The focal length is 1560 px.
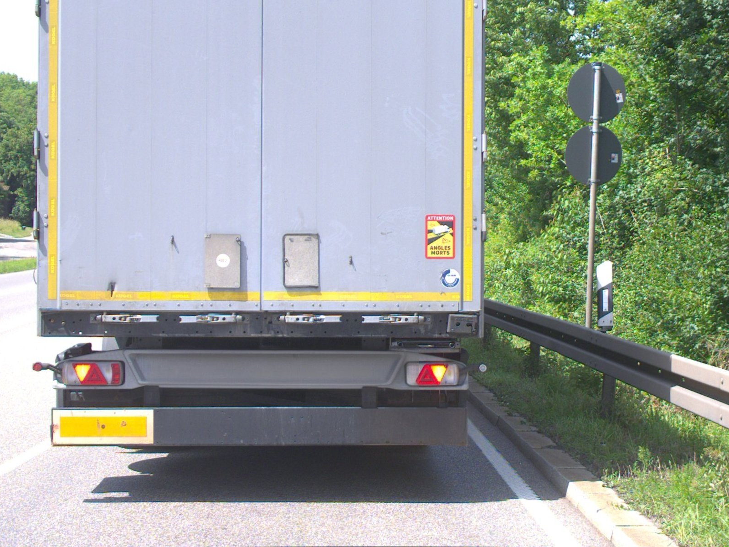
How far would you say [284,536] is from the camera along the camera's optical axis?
8.22 m

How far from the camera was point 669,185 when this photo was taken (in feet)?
70.0

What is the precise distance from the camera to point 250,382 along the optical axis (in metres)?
9.06

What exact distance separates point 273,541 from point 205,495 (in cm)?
137

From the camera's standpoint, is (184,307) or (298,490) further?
(298,490)

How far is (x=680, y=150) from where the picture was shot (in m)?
22.1

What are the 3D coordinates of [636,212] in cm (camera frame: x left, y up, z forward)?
(-401, 89, 2299)

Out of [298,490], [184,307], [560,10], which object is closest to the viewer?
[184,307]

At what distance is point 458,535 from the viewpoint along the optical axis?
8.28m

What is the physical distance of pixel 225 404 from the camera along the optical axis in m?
9.90

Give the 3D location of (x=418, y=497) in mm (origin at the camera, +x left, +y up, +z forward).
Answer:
(-325, -1334, 9353)

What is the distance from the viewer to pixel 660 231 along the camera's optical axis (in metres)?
21.2

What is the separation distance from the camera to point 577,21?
32.3 meters

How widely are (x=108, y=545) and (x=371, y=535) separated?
1410mm

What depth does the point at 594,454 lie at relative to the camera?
1047 centimetres

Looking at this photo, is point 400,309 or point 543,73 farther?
point 543,73

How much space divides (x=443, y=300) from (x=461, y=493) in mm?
1398

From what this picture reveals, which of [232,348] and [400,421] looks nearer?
[400,421]

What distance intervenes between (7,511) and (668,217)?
1439 cm

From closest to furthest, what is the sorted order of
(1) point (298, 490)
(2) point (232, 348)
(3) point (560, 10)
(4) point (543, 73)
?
1. (1) point (298, 490)
2. (2) point (232, 348)
3. (4) point (543, 73)
4. (3) point (560, 10)

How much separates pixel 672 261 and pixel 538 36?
43.2 feet

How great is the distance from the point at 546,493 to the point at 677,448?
76.7 inches

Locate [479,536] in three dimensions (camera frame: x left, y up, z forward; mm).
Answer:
(-611, -1386, 8302)
